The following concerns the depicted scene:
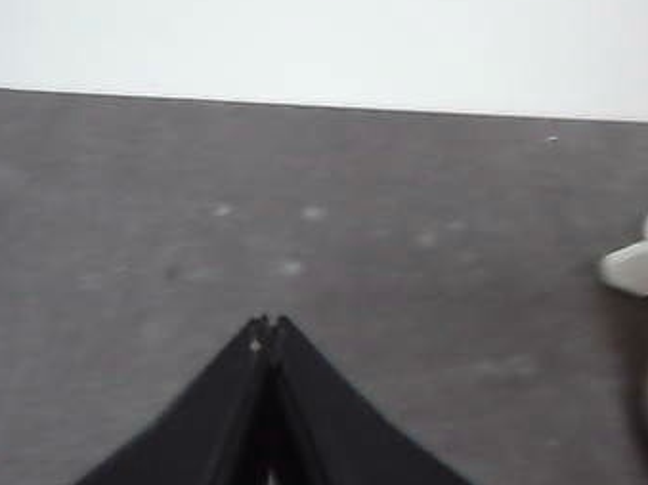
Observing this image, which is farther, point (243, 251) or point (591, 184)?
point (591, 184)

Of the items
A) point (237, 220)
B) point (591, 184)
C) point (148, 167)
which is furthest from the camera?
point (591, 184)

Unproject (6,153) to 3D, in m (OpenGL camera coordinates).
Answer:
(-0.243, 0.068, -0.649)

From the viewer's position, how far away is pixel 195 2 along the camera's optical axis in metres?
0.727

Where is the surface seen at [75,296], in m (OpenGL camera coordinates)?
(-0.146, -0.032, -0.507)

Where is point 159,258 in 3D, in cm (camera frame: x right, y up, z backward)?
(-10.5, -1.1, -55.0)

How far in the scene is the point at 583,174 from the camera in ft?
2.331

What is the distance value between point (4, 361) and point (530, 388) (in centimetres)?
27.9

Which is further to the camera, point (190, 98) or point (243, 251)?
point (190, 98)

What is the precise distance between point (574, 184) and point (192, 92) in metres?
0.336

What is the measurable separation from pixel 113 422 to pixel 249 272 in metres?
0.151

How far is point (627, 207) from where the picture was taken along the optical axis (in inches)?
26.30

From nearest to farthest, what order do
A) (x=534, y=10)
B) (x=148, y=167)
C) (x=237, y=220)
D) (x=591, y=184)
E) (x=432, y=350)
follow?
1. (x=432, y=350)
2. (x=237, y=220)
3. (x=148, y=167)
4. (x=591, y=184)
5. (x=534, y=10)

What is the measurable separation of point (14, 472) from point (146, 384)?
0.263ft

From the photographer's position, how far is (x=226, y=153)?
685mm

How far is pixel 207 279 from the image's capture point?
1.754ft

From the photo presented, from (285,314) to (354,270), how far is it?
0.068m

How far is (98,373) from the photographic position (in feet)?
1.491

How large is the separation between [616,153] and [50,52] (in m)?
0.495

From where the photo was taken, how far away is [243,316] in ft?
1.668

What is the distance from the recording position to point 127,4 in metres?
0.723

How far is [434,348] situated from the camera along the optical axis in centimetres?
50.3

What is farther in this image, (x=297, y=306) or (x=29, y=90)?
(x=29, y=90)
